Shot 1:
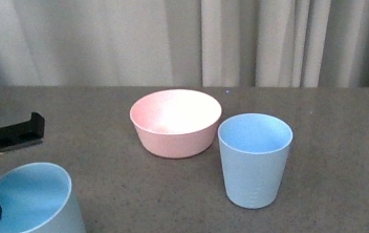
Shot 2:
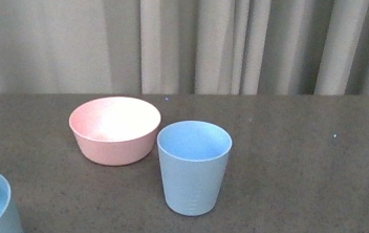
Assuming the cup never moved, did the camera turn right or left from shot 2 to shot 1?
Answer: left
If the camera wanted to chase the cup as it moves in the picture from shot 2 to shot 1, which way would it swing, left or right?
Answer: right
